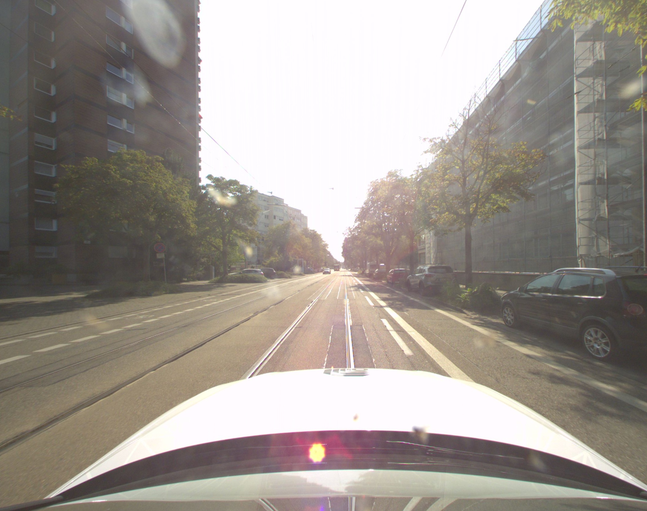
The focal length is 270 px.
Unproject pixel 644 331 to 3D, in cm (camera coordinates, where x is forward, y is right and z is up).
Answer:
(375, 486, -114)

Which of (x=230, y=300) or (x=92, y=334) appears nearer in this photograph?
(x=92, y=334)

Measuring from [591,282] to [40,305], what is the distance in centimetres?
1908

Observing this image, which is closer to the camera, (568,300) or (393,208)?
(568,300)

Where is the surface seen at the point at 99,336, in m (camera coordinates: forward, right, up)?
(6.79, -5.26, -1.90)

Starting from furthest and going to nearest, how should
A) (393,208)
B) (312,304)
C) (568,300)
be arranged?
(393,208) → (312,304) → (568,300)

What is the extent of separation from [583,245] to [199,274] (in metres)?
33.8

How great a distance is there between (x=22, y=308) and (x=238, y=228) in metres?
19.1

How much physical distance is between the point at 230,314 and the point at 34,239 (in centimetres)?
3237

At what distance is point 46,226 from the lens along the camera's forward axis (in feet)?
98.8

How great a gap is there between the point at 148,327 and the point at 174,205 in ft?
36.8

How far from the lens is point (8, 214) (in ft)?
118

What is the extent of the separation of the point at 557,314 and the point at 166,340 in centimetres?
809

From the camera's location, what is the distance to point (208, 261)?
37.0 meters

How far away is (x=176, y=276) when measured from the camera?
94.1 feet

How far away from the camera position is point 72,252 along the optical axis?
2786 centimetres

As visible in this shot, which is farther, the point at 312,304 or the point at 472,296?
the point at 312,304

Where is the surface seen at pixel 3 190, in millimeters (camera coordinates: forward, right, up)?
(35876, -38227, 7659)

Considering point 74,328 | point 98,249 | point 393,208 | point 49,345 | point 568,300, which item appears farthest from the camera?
point 98,249

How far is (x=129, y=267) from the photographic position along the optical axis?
93.5 feet

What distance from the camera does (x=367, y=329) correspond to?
21.2ft

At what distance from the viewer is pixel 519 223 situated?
26.9 metres

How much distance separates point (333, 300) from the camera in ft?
40.3
